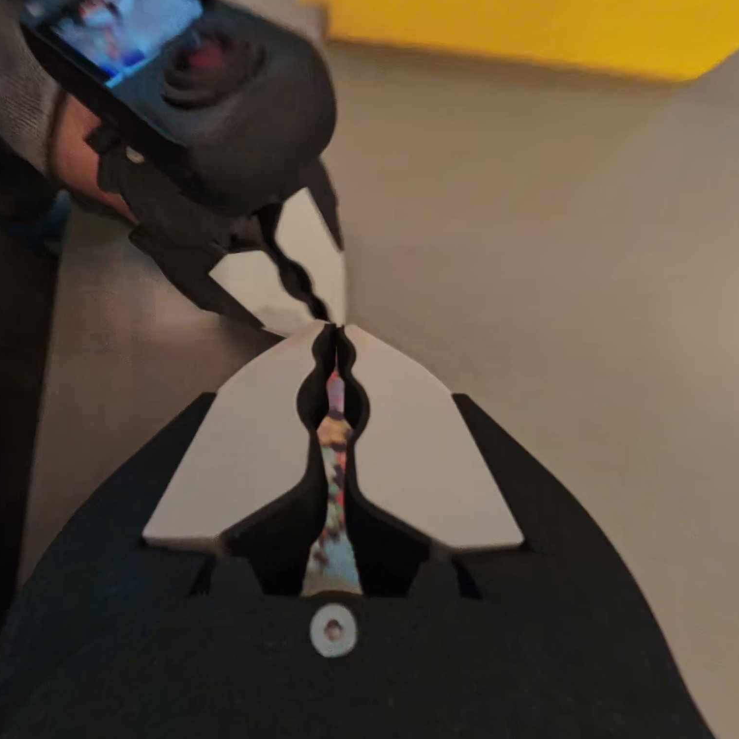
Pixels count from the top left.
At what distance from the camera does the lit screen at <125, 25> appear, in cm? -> 8.6 centimeters.
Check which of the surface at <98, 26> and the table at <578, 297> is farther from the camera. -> The table at <578, 297>.
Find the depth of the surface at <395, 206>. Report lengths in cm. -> 26.4 centimeters.
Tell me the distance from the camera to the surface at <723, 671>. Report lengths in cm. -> 25.4 centimeters.
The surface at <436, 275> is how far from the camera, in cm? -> 26.2 centimeters.
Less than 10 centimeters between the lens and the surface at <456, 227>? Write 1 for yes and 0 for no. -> 0
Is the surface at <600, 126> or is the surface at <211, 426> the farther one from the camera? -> The surface at <600, 126>.
